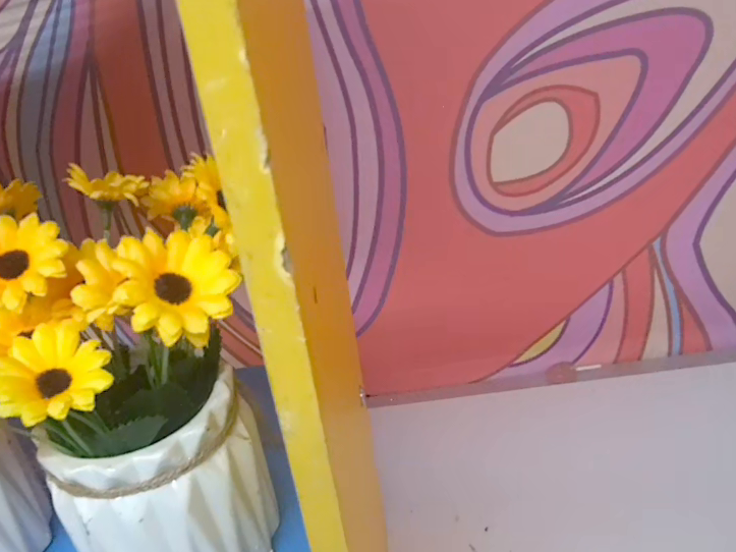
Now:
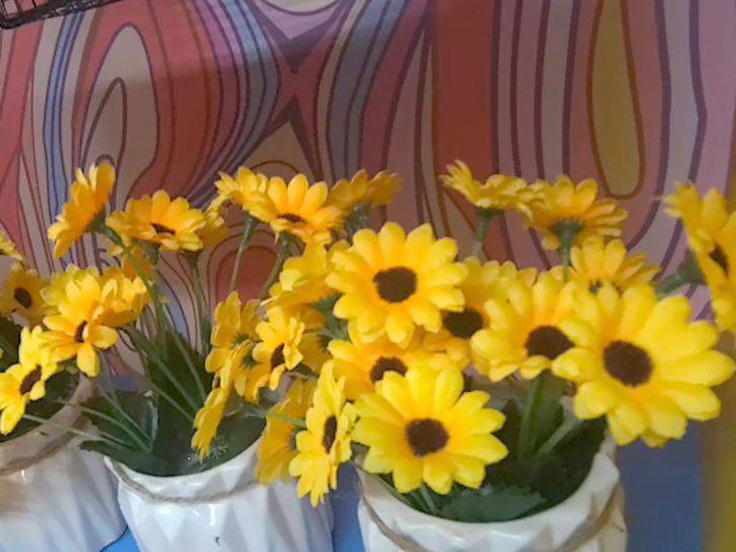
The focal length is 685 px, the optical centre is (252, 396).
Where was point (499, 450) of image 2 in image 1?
[107, 379]
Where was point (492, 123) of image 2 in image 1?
[165, 148]
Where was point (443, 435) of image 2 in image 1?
[67, 379]
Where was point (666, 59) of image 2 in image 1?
hidden
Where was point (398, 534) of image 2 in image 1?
[68, 482]
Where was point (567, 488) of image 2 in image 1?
[192, 411]
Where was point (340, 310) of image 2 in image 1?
out of view
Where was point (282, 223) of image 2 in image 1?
out of view
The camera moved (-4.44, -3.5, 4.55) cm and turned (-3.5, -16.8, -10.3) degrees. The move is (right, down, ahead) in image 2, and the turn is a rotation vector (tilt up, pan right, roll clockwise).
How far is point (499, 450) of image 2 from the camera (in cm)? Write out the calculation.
Same point in image 1: (107, 379)
Lens distortion: small
Without the rotation = (107, 379) rotated by (3.5, 16.8, 10.3) degrees = (318, 330)
Shift in x = 318 - 499 = -181 px
Pixels from centre = 318 - 252 = 66 px
Depth = (focal length * move right - pixels from centre * move ahead) / shift = (685 * (-4.44) - 66 * 4.55) / (-181) = (-3041.4 - 300.3) / (-181) = -3341.7 / (-181) = 18.5 cm
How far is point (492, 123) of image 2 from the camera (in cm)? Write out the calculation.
Same point in image 1: (165, 148)
Lens distortion: small, but non-square pixels can throw off triangulation
Estimated depth ≈ 49.7 cm
